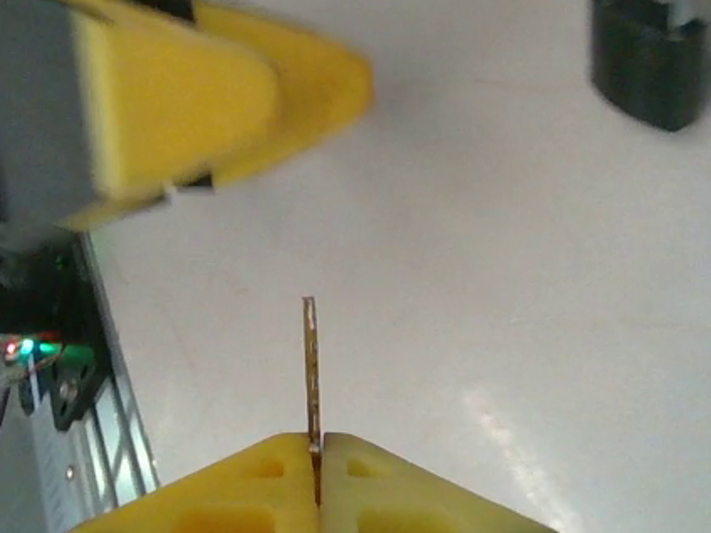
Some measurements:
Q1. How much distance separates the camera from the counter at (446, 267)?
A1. 22.4 cm.

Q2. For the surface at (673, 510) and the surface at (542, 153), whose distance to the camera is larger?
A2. The surface at (542, 153).

